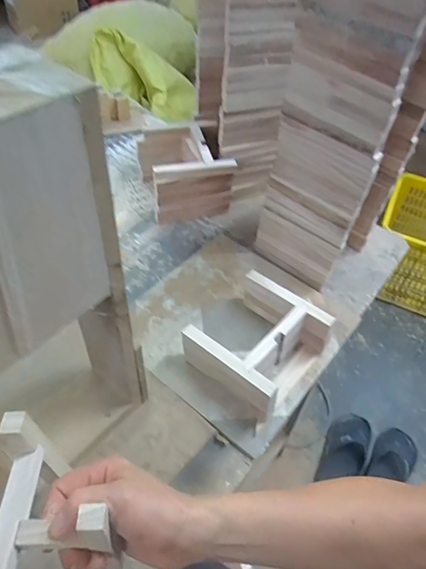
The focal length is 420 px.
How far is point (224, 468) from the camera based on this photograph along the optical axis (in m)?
0.54

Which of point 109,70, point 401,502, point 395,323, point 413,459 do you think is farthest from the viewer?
point 109,70

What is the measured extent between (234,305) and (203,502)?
37.4cm

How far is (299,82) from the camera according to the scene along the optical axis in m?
0.56

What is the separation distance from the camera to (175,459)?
52.8 cm

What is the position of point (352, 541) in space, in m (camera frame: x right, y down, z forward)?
(0.118, 0.216, 0.349)

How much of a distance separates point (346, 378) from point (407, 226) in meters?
0.84

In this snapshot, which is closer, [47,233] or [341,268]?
[47,233]

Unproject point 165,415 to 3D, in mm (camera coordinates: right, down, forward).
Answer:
(-64, 178, 564)

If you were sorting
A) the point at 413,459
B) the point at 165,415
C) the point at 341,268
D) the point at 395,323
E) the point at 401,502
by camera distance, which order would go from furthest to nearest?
the point at 395,323
the point at 413,459
the point at 341,268
the point at 165,415
the point at 401,502

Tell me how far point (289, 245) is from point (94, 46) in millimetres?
1554

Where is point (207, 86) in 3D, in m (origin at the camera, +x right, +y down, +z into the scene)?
(-0.010, -0.385, 0.832)

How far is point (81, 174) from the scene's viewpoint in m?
0.28

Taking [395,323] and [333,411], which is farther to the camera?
[395,323]

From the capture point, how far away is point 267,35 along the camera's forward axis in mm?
656

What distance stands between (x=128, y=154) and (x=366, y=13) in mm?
625

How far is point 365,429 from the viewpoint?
1.23m

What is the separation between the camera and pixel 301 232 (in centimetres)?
70.6

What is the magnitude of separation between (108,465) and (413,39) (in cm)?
53.6

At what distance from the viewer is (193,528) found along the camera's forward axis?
13.06 inches

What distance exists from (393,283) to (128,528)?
143.9 cm

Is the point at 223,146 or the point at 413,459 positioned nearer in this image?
the point at 223,146

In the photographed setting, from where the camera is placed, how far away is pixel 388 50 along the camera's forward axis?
0.48 meters
